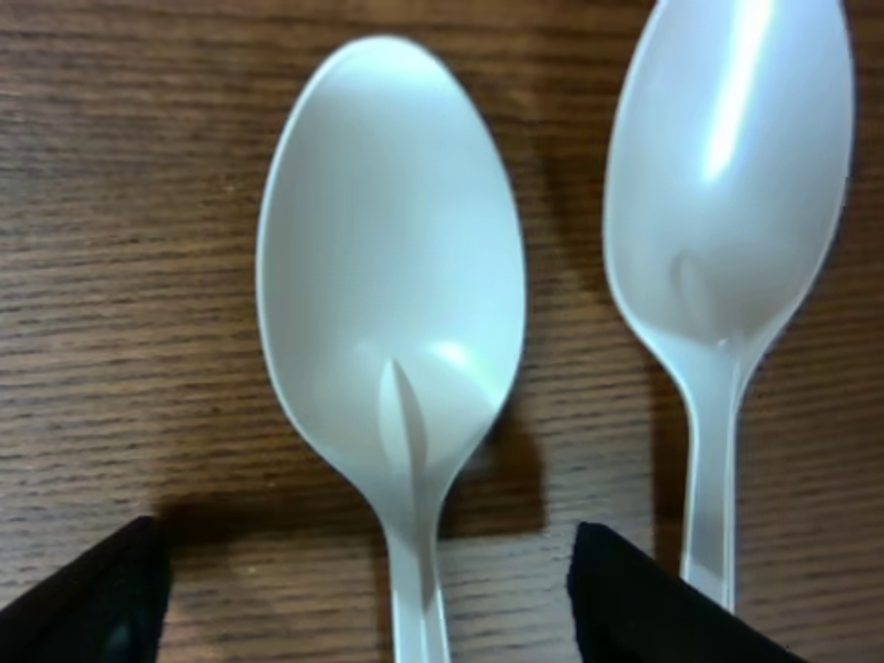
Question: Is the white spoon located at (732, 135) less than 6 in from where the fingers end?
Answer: yes

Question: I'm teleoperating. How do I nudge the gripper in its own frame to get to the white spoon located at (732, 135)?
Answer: right by 2.1 in; up by 2.4 in; forward by 0.8 in

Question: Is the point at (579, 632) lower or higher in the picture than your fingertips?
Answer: lower

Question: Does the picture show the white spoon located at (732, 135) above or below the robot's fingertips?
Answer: above

